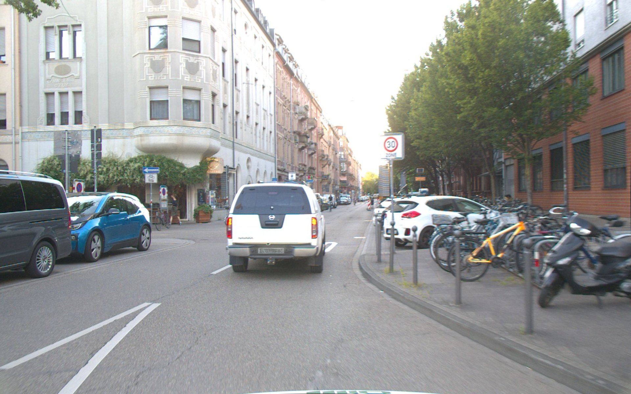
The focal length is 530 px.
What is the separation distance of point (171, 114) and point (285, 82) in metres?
32.0

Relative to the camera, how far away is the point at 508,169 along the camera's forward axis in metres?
41.1

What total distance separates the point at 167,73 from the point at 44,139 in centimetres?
836

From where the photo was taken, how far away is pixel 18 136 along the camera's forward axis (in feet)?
100

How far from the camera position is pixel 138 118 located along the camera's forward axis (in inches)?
1147

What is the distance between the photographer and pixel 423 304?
7.16 metres

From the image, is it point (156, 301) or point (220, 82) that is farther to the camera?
point (220, 82)

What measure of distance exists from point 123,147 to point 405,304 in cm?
2574

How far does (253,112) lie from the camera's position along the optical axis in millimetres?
43852

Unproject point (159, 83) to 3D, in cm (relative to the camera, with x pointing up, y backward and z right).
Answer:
(571, -2889, -876)

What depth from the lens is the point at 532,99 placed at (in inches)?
843

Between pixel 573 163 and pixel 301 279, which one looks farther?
pixel 573 163

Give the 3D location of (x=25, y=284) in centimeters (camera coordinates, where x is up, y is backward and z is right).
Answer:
(-152, -935, -520)

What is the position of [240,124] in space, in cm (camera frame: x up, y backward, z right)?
(499, -3997, -602)

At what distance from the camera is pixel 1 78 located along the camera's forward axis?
3070 cm

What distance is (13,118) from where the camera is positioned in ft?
100

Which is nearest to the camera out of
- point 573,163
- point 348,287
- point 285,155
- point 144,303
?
point 144,303

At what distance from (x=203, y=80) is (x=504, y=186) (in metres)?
24.9

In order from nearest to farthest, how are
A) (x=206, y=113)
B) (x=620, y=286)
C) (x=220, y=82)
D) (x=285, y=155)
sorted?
(x=620, y=286)
(x=206, y=113)
(x=220, y=82)
(x=285, y=155)

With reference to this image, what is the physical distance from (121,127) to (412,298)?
25944 millimetres

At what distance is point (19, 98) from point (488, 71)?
2592cm

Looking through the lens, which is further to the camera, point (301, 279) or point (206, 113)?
point (206, 113)

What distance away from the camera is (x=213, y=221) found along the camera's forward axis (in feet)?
105
